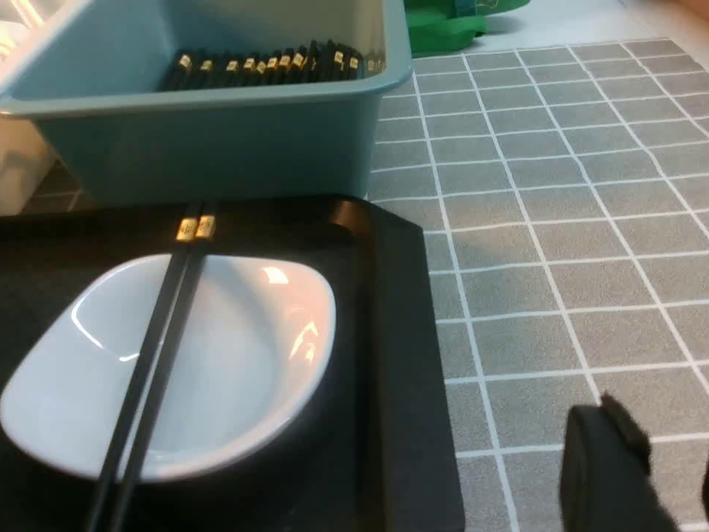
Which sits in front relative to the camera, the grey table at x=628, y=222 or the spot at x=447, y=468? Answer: spot at x=447, y=468
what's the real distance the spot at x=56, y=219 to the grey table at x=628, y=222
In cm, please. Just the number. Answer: 33.9
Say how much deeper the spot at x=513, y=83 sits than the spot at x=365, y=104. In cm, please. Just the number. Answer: 17.9
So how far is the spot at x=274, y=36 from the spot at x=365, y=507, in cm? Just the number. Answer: 57.0
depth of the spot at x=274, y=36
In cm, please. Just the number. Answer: 60.7
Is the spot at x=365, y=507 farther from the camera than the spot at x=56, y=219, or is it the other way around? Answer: spot at x=56, y=219
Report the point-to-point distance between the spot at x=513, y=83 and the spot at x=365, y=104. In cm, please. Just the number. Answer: 22.8
